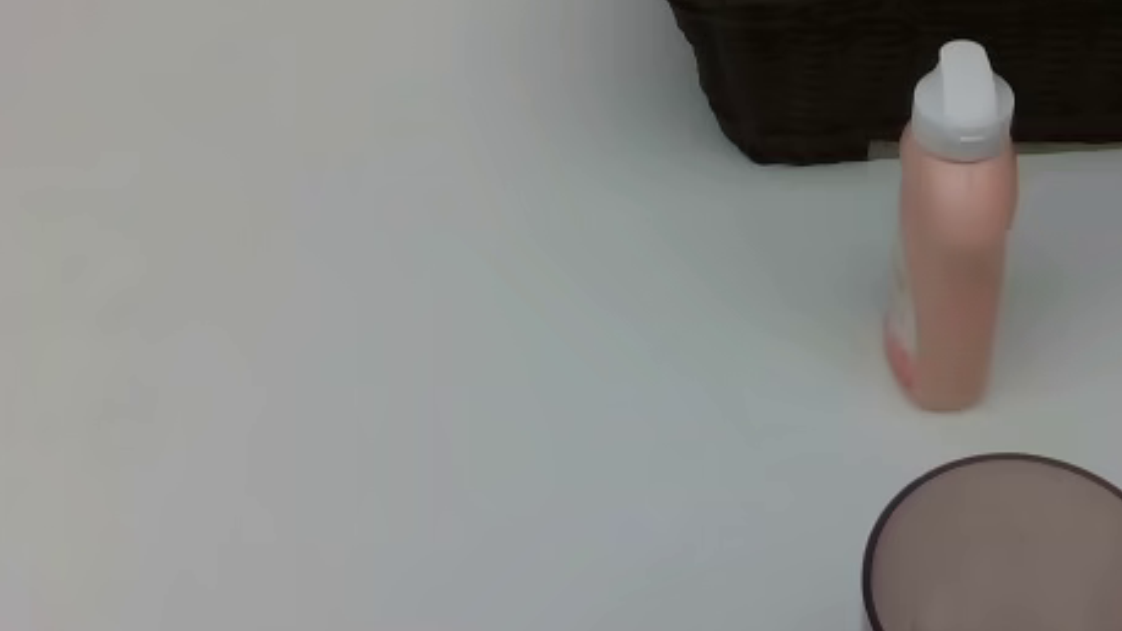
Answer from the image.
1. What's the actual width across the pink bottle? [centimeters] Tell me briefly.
About 3.1 centimeters.
